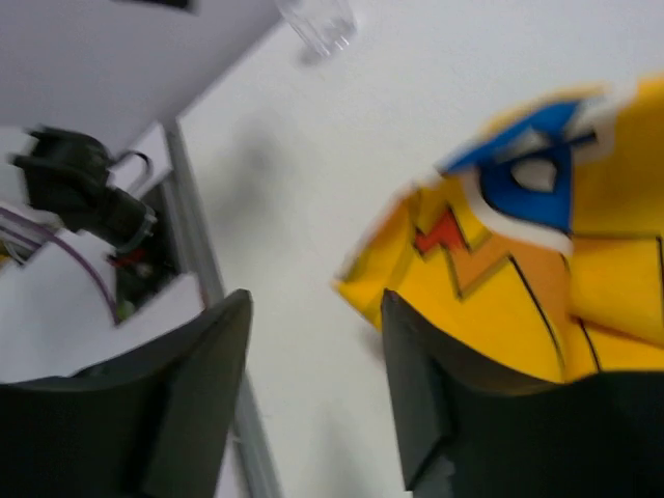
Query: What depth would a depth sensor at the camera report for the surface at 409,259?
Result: 208 millimeters
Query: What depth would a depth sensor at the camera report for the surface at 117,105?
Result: 686 millimeters
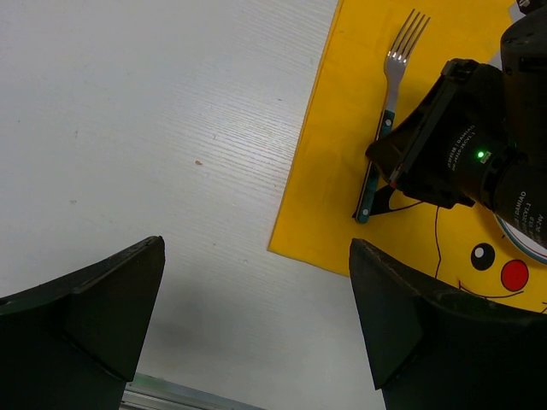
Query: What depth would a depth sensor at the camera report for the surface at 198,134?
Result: 322 millimeters
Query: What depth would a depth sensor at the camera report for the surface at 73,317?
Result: 82 millimeters
